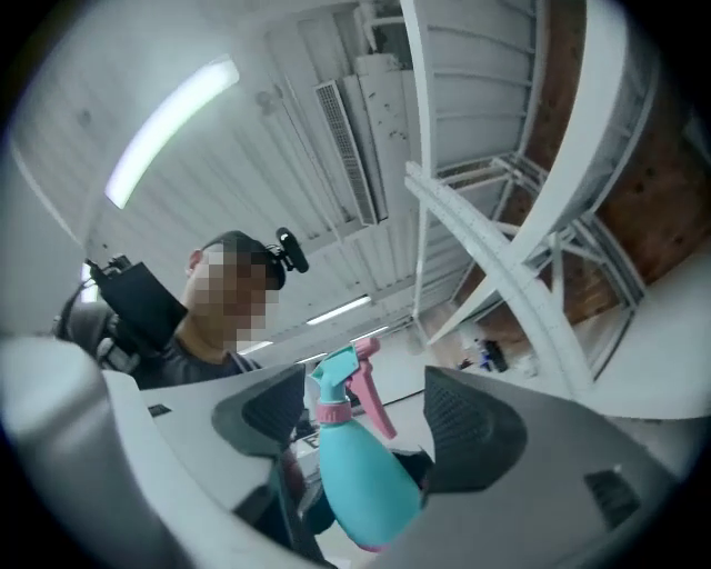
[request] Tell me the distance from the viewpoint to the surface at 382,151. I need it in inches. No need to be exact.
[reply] Depth: 40 in.
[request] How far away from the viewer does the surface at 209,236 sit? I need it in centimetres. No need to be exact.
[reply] Around 137 cm.
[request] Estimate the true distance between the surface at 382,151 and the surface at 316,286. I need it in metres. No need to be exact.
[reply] Roughly 2.20 m in a straight line.
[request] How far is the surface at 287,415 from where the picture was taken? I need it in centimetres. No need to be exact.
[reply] The depth is 7 cm.
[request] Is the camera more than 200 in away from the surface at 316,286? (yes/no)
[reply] No
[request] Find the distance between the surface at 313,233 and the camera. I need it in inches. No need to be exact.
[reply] Roughly 74 in.
